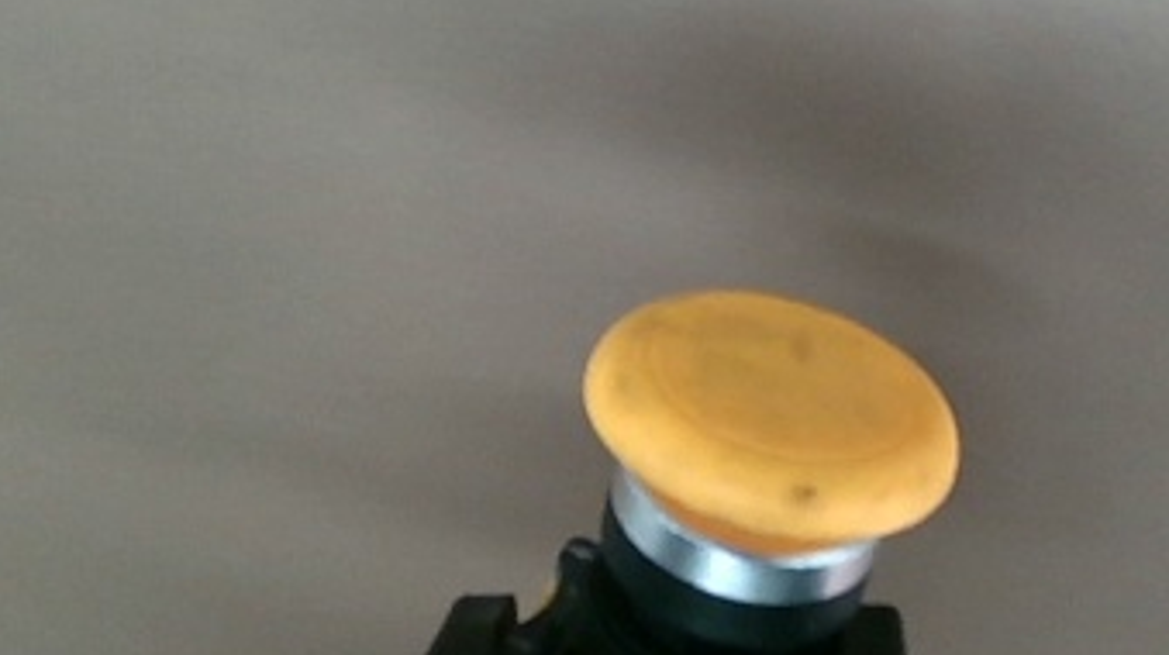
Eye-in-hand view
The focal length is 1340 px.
the round yellow-orange cap at pixel (774, 418) physical width: 1.6 in
camera-to-round yellow-orange cap at pixel (774, 418) distance: 5.6 in
